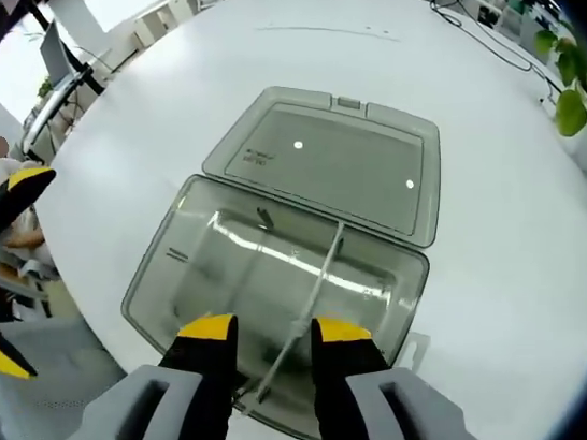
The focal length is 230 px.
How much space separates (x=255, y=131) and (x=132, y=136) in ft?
0.75

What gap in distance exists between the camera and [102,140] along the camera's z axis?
288 millimetres

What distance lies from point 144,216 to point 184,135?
4.22 inches

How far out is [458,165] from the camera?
17.1 cm

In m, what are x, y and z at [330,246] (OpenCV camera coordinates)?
(0.024, 0.017, 0.146)

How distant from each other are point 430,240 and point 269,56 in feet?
1.09

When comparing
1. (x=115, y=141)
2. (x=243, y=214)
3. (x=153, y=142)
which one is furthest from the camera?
(x=115, y=141)

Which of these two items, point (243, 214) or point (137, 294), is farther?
point (243, 214)

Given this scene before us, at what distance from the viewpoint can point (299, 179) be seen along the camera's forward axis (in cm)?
15.4

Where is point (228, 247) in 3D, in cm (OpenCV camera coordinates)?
(-5.1, 2.2, 17.2)

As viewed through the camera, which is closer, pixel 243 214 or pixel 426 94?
pixel 243 214

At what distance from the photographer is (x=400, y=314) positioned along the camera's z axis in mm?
100

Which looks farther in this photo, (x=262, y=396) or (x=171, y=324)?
(x=171, y=324)

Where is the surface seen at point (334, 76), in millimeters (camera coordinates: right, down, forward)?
(55, -176, 238)

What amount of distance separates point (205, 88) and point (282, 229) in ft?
0.83

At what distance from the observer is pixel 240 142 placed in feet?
0.57

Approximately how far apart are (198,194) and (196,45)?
0.46m

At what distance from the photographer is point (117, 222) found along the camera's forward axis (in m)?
0.20

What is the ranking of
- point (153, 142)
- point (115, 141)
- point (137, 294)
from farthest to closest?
point (115, 141) → point (153, 142) → point (137, 294)

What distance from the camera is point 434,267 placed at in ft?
0.47

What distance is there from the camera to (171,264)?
0.15m

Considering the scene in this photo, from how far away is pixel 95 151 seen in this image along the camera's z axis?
11.01 inches

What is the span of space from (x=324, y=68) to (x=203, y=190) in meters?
0.23
